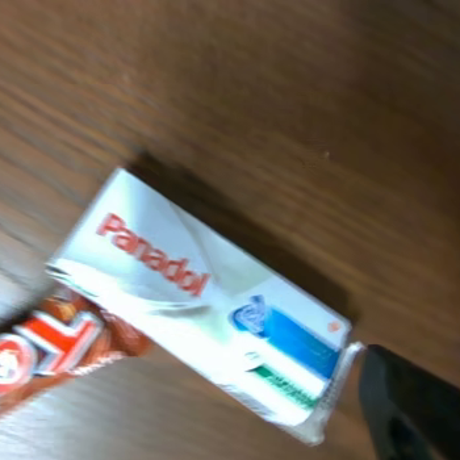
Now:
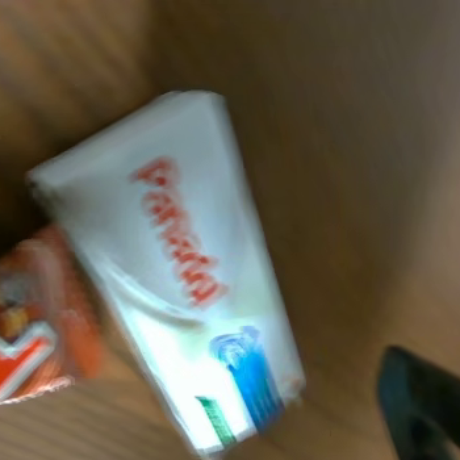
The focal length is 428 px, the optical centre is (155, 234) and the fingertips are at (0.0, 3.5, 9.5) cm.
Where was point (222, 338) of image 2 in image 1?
[238, 312]
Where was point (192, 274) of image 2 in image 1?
[175, 276]
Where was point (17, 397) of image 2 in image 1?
[85, 366]
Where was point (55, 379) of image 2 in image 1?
[108, 352]
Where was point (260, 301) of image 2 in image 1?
[253, 274]
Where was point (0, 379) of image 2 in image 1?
[67, 350]
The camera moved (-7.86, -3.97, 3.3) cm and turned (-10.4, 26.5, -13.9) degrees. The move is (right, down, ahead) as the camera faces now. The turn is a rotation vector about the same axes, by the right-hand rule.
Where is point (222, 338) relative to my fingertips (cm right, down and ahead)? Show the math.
Same point in image 1: (238, 312)
Lens distortion: small
Without the rotation = (238, 312) rotated by (10.4, -26.5, 13.9) degrees = (26, 227)
Disparity in x = 26 - 222 = -196 px
Pixels from centre = 26 - 155 = -129 px
Depth = (focal length * move right - pixels from centre * move ahead) / disparity = (428 * (-7.86) - (-129) * 3.3) / (-196) = (-3364.08 - (-425.7)) / (-196) = -2938.38 / (-196) = 15.0 cm
Right of the camera = (x - centre x) * depth / focal length = (222 - 155) * 15.0 / 428 = 2.3 cm
Down from the camera = (y - centre y) * depth / focal length = (338 - 234) * 15.0 / 428 = 3.6 cm
Offset = (right, down, depth) - fingertips = (2.3, 3.6, 15.0) - (0.0, 3.5, 9.5) = (2.3, 0.1, 5.5) cm
Would the fingertips close on that exact spot? no
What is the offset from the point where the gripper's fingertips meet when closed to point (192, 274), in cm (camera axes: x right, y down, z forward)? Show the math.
Same point in image 1: (175, 276)
Lens distortion: small
Without the rotation = (175, 276) rotated by (10.4, -26.5, 13.9) degrees = (-34, 176)
Disparity in x = -34 - 192 = -226 px
Pixels from centre = -34 - 155 = -189 px
Depth = (focal length * move right - pixels from centre * move ahead) / disparity = (428 * (-7.86) - (-189) * 3.3) / (-226) = (-3364.08 - (-623.7)) / (-226) = -2740.38 / (-226) = 12.1 cm
Right of the camera = (x - centre x) * depth / focal length = (192 - 155) * 12.1 / 428 = 1.0 cm
Down from the camera = (y - centre y) * depth / focal length = (274 - 234) * 12.1 / 428 = 1.1 cm
Offset = (right, down, depth) - fingertips = (1.0, 1.1, 12.1) - (0.0, 3.5, 9.5) = (1.0, -2.4, 2.6) cm
Would the fingertips close on that exact spot? no
